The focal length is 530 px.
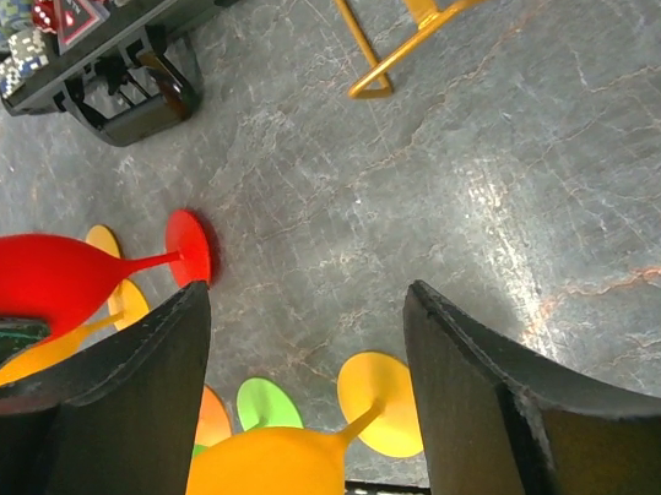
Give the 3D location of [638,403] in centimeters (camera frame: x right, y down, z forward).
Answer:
(3.9, 2.0, 6.8)

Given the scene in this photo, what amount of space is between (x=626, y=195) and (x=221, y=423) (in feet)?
1.24

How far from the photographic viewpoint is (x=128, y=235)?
504mm

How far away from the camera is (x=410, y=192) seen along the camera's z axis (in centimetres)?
31.0

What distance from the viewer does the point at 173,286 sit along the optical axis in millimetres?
479

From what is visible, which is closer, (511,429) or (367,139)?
(511,429)

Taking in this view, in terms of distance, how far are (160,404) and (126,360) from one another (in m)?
0.01

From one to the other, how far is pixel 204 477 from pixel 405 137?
0.666ft

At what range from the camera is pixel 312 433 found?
270 millimetres

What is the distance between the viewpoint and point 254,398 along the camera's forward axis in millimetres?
439

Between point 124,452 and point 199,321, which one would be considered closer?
point 124,452

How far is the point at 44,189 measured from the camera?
58.9 cm

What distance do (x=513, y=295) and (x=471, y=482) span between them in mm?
212

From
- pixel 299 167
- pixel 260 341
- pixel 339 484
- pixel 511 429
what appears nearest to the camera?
pixel 511 429

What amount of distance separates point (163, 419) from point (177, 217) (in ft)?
1.15

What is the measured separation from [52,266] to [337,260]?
188 millimetres

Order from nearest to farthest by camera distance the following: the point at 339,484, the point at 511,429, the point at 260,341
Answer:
the point at 511,429 → the point at 339,484 → the point at 260,341

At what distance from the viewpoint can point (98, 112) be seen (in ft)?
1.46

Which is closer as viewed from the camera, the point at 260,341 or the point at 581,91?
the point at 581,91

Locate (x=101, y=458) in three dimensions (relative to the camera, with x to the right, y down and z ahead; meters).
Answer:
(-0.031, 0.029, 0.071)

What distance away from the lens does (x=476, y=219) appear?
0.949 ft

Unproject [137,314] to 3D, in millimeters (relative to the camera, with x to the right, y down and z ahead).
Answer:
(-192, 66, 522)

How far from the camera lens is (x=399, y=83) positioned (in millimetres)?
296
